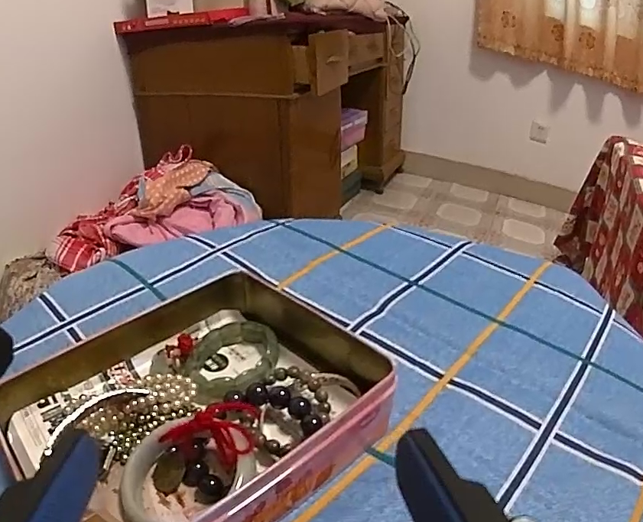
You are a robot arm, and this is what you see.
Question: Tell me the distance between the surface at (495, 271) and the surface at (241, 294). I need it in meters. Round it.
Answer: They're about 0.23 meters apart.

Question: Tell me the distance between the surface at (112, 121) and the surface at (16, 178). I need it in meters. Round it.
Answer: They're about 0.38 meters apart.

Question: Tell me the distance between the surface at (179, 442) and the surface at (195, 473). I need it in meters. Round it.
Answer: They're about 0.02 meters apart.

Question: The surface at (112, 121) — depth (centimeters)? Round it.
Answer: Estimated at 133 centimeters.

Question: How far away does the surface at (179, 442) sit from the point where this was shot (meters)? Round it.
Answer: I'd say 0.22 meters.

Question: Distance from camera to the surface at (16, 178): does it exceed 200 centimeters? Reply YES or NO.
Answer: NO.

